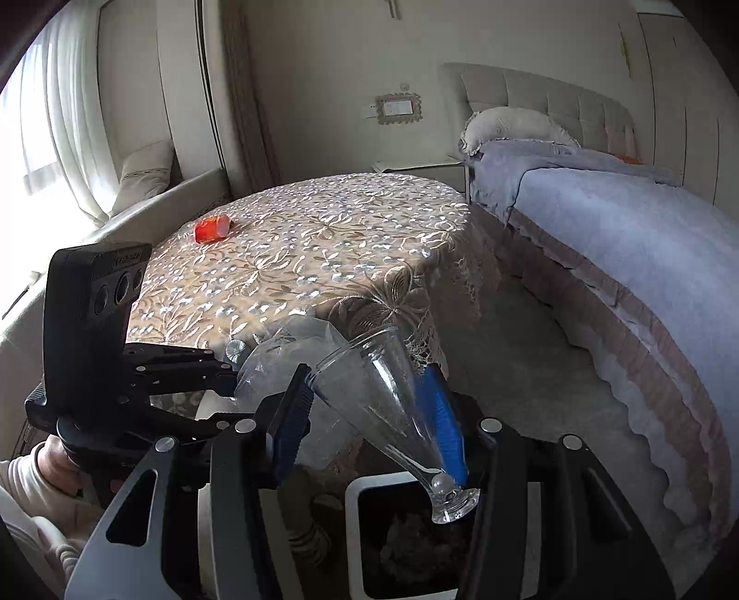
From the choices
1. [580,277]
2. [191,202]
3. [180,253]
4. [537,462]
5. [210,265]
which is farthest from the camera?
[191,202]

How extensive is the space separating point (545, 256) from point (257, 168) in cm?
131.4

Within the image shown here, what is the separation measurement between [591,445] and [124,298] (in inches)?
36.31

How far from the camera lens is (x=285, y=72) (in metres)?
1.18

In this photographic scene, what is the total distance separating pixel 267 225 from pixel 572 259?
2.894ft

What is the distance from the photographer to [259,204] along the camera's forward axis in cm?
68.8

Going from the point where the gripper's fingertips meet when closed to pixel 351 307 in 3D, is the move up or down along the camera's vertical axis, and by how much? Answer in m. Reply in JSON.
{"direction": "up", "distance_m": 0.033}

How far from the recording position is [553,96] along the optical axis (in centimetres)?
123.4

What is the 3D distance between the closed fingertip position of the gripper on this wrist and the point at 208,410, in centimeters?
14.2

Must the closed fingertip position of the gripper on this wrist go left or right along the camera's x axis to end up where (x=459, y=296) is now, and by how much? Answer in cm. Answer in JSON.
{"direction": "right", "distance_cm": 11.6}

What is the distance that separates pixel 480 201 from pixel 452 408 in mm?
1424

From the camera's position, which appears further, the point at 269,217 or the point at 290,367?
the point at 269,217

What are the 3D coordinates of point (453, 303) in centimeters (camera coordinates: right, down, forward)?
(10.9, 0.0, 35.3)

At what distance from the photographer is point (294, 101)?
1304 millimetres

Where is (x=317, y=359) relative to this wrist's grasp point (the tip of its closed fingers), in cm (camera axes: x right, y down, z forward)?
(-2.9, -0.5, 2.6)

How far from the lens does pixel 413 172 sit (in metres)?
1.32

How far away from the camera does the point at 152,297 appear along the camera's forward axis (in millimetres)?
360

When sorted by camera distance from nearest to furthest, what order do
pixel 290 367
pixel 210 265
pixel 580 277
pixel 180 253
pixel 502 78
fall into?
pixel 290 367
pixel 210 265
pixel 180 253
pixel 580 277
pixel 502 78

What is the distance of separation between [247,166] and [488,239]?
1.22m

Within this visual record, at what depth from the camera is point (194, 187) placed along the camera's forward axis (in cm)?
87.2

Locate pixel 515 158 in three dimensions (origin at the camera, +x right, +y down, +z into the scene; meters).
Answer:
(0.632, -0.625, 0.988)

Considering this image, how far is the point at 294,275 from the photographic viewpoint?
0.33m

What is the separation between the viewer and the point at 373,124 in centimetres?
145.0

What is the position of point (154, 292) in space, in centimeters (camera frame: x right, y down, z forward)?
(-35.2, -1.8, 36.9)

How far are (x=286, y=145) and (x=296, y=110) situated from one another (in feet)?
0.75

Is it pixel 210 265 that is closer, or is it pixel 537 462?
pixel 537 462

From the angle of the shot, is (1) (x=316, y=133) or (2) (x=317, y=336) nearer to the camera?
(2) (x=317, y=336)
